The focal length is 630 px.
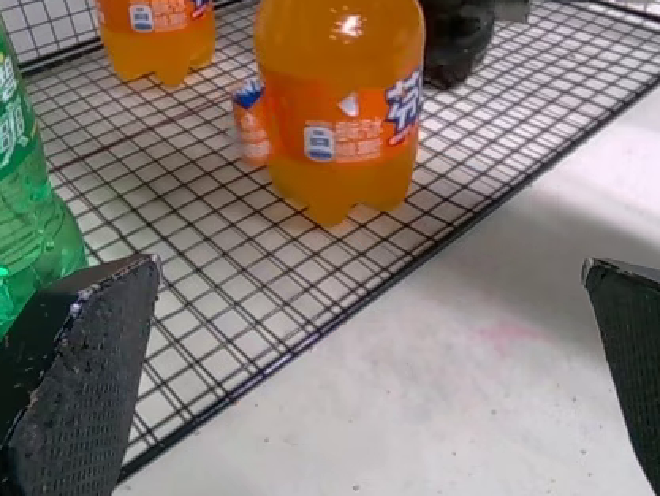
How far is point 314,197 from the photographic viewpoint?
251 millimetres

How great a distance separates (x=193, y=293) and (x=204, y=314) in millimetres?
13

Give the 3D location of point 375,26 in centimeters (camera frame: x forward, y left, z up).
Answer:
(20.1, -1.5, 7.2)

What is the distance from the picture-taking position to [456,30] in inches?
12.39

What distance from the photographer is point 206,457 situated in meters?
0.184

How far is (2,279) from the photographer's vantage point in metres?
0.192

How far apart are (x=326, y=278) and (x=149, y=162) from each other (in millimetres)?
116

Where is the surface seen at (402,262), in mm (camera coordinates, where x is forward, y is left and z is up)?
(246, -28, -5)

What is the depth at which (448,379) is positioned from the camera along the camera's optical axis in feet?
0.666

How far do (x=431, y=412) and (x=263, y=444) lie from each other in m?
0.052

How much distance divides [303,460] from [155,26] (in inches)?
9.22

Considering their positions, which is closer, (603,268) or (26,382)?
(26,382)

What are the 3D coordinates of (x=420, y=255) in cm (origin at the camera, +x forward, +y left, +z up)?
(24.5, -3.5, -0.3)

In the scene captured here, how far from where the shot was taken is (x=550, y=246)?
0.248 m

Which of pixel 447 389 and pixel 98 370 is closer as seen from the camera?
pixel 98 370

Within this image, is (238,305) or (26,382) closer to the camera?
(26,382)

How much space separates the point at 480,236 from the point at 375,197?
0.045 meters

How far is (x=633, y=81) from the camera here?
34.2 centimetres

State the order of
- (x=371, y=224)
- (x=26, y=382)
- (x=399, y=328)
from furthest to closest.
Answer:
(x=371, y=224)
(x=399, y=328)
(x=26, y=382)

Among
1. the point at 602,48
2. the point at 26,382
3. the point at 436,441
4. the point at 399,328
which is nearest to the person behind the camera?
the point at 26,382

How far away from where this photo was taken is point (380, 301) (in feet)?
0.749

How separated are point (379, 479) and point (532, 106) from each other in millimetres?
224

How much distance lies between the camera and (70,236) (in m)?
0.216
